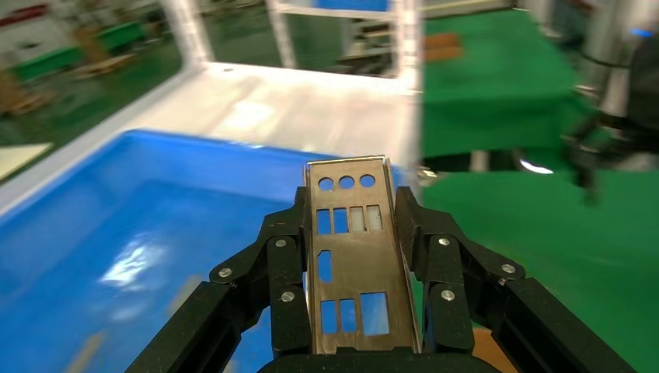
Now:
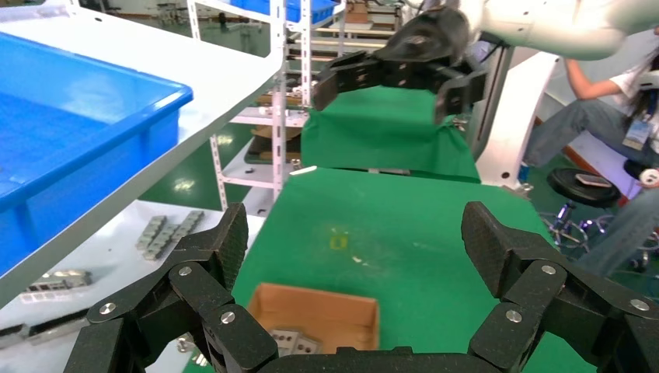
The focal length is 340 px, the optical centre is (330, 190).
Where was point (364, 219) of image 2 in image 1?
[521, 232]
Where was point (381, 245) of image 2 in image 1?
[551, 262]
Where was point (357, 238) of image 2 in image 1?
[521, 257]
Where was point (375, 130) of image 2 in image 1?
[483, 111]
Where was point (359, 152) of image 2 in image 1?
[465, 136]
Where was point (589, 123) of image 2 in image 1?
out of view
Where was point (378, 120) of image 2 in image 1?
[487, 100]
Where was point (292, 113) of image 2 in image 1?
hidden
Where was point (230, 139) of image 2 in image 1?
hidden
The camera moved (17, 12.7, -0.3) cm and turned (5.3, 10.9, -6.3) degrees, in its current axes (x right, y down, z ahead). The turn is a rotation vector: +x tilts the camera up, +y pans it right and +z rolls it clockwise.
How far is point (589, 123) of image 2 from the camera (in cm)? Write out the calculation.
Match in image 1: out of view, so can't triangulate
Depth by eye ≈ 196.1 cm
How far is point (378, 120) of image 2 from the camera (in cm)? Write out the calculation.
Match in image 1: (487, 100)
Lens distortion: small
Without the rotation = (487, 100) rotated by (-5.3, -10.9, 6.3) degrees = (419, 151)
Shift in x = 419 - 378 = 41 px
Pixels from centre = 419 - 330 = 89 px
Depth = (focal length · move right - pixels from centre · move ahead) / shift = (340 · 17 - 89 · (-0.3)) / 41 = (5780 - (-26.7)) / 41 = 5806.7 / 41 = 141.6 cm
